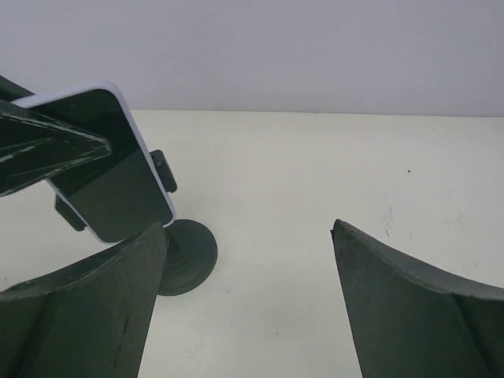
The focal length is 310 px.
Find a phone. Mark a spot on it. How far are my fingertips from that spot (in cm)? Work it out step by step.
Where the fingertips would meet: at (250, 229), depth ≈ 14.9 cm
Phone: at (116, 192), depth ≈ 25.9 cm
Forward = object depth − fingertip depth = 25.9 − 14.9 = 11.0 cm
Right of the fingertips ≈ -11.5 cm
Down from the fingertips ≈ -1.8 cm
Total distance = √(forward² + right² + down²) = √(11.0² + (-11.5)² + (-1.8)²) = 16.0 cm
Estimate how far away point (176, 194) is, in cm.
50.5
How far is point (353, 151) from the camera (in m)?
0.533
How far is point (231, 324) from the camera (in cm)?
35.0
